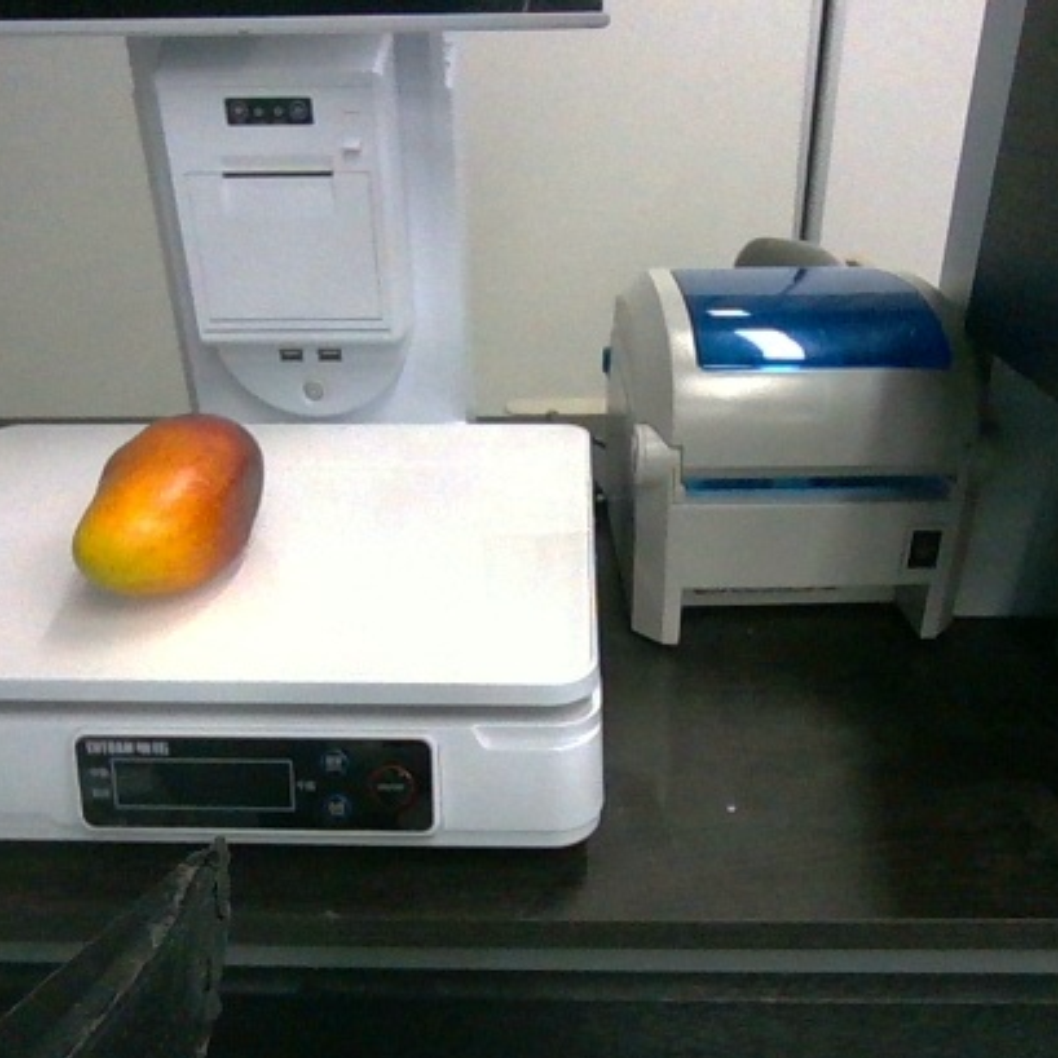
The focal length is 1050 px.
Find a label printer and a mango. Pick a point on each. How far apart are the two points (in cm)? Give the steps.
Label printer: pixel (800, 441), depth: about 50.8 cm
Mango: pixel (169, 505), depth: about 40.4 cm
Offset in the image plane: about 27.3 cm
Depth offset = 50.8 - 40.4 = 10.4 cm
Straight-line distance = sqrt(offset in the image plane^2 + depth offset^2) = sqrt(27.3^2 + 10.4^2) = 29.2 cm
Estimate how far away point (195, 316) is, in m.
0.659
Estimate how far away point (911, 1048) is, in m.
0.425
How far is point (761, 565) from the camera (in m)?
0.542
